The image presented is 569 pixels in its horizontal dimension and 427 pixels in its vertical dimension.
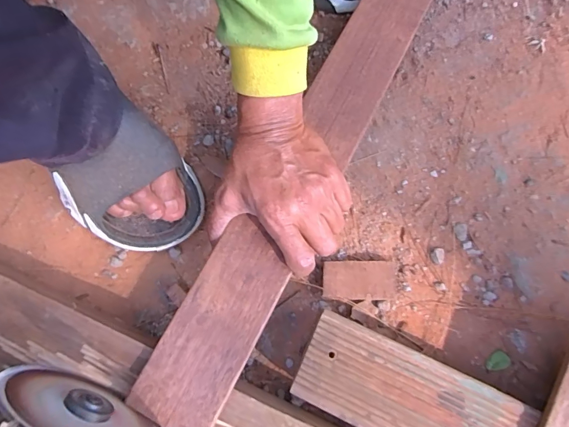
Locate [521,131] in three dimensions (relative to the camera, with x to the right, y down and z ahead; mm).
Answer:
(239, -83, 391)

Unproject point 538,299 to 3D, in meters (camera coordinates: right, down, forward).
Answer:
(0.229, 0.078, 0.352)

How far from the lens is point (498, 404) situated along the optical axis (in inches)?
11.45

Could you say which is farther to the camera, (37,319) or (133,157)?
(133,157)

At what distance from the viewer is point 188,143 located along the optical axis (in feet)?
1.338

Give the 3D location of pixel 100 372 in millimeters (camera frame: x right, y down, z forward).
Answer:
(-140, 122, 306)

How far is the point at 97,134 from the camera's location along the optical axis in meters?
0.326

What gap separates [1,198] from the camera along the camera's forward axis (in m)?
0.392

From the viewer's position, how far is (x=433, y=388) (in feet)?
0.969

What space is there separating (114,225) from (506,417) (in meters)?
0.360

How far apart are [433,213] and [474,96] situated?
0.441 feet

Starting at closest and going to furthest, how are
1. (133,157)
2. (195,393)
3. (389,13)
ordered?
(195,393)
(133,157)
(389,13)

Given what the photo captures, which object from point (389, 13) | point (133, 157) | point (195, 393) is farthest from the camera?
point (389, 13)

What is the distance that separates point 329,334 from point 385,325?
73mm

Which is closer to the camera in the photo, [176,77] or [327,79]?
[327,79]

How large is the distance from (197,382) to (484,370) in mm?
245

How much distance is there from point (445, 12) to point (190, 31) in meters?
0.284

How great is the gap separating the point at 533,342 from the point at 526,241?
0.297 feet

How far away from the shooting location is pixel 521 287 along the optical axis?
354mm

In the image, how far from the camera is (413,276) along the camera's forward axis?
36.5cm

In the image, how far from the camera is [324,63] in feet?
1.232

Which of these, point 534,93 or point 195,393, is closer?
point 195,393

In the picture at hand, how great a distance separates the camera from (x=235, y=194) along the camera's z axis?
12.31 inches
